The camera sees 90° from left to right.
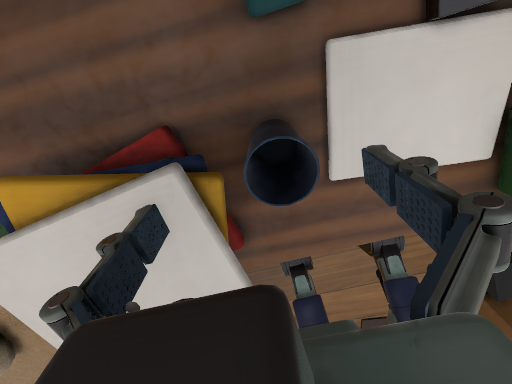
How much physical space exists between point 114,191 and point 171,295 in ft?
0.430

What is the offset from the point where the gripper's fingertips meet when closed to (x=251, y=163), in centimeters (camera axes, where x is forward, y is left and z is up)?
(10.6, 0.6, 3.2)

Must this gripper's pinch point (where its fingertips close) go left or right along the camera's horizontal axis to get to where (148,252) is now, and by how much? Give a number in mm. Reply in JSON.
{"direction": "left", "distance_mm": 66}

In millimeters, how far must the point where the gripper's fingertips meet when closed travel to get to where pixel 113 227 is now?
156

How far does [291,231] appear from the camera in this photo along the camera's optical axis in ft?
1.236

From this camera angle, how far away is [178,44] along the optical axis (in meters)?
0.268

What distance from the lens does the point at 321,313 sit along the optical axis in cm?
70.0

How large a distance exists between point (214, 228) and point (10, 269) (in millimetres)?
218

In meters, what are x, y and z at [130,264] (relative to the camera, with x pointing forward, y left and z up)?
(0.136, 0.066, -0.038)

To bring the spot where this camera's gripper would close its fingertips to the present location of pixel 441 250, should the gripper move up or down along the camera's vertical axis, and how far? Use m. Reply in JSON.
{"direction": "down", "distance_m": 0.017}

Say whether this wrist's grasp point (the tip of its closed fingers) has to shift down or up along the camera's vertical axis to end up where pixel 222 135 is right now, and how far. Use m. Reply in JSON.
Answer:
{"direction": "up", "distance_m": 0.069}

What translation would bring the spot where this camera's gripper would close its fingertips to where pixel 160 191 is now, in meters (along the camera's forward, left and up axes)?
(0.053, 0.085, 0.001)

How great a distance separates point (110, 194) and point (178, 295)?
0.433 ft

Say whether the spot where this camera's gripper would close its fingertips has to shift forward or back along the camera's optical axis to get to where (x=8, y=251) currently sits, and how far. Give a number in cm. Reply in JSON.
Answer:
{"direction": "forward", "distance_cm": 8.1}

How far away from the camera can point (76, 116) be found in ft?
0.985

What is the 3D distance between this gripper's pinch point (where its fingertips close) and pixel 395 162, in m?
0.083

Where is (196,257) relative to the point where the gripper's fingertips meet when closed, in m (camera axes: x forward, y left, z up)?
(0.087, 0.062, -0.065)

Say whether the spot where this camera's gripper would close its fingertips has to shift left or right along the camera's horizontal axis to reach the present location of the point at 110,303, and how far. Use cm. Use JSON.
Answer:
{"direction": "left", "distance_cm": 6.8}

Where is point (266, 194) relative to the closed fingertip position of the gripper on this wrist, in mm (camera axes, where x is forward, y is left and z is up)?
(82, -9, -2)

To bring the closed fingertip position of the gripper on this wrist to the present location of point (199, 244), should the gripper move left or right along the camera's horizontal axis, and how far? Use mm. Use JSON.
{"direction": "left", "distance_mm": 57}
